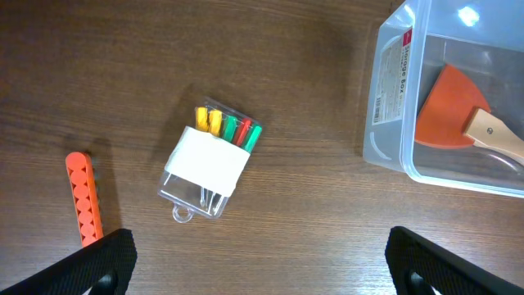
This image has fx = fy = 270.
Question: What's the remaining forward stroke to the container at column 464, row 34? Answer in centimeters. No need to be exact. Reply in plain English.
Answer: Along the gripper's pointing direction, the container at column 464, row 34 lies ahead of the fingertips by 26 centimeters.

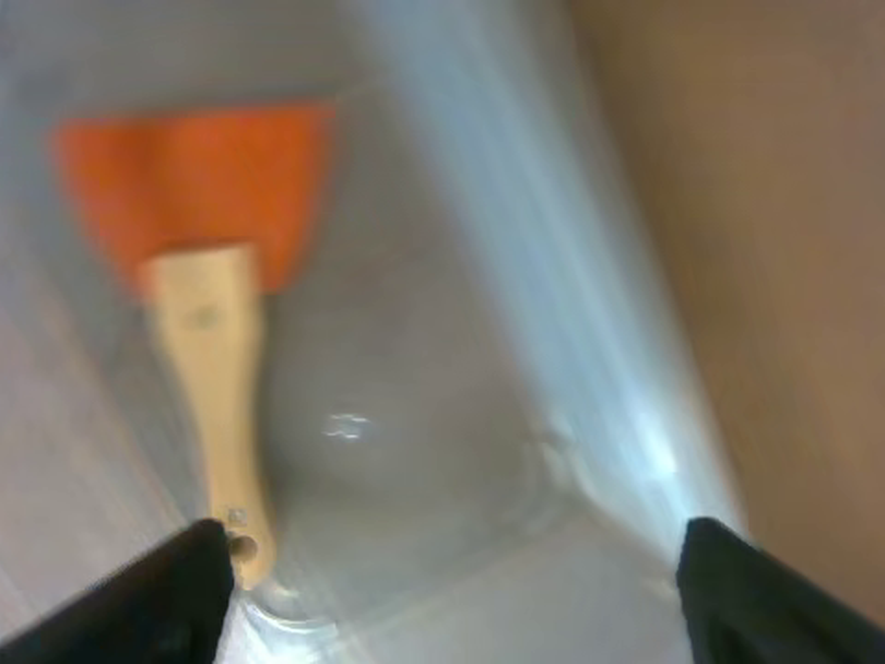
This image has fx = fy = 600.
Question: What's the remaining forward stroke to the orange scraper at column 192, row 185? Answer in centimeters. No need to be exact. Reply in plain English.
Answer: Along the gripper's pointing direction, the orange scraper at column 192, row 185 lies ahead of the fingertips by 16 centimeters.

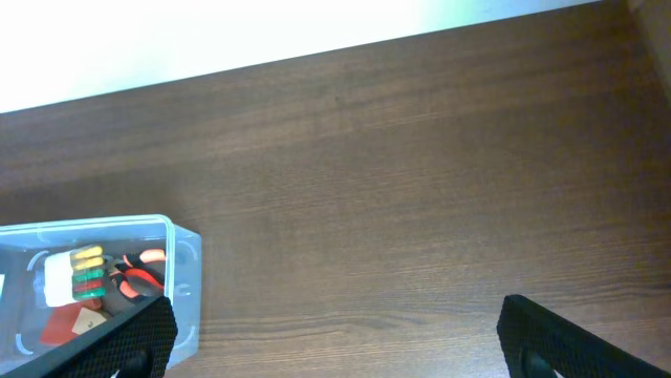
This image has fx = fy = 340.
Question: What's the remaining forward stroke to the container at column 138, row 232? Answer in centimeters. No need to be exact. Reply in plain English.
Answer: Along the gripper's pointing direction, the container at column 138, row 232 lies ahead of the fingertips by 32 centimeters.

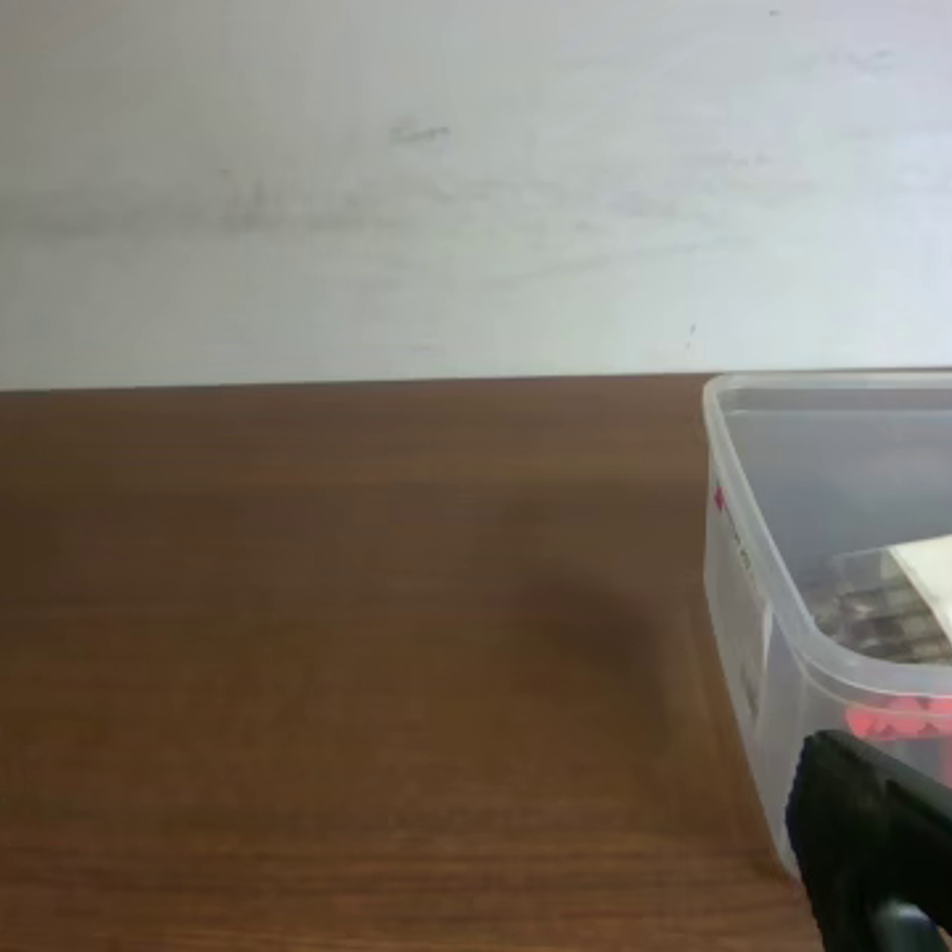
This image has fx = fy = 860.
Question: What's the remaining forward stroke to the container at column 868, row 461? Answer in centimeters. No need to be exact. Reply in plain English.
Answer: Along the gripper's pointing direction, the container at column 868, row 461 lies ahead of the fingertips by 26 centimeters.

